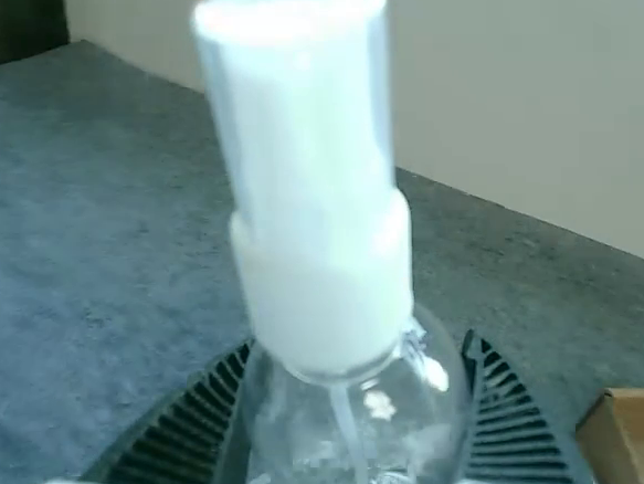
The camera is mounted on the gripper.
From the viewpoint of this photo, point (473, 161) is 44.5 cm away.
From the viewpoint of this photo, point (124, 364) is 29.3 cm away.
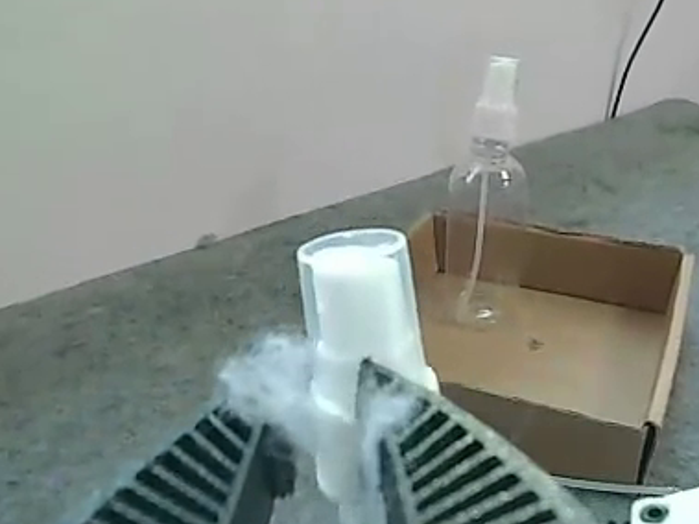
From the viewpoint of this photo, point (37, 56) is 46.9 cm away.
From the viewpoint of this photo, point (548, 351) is 45.2 cm away.
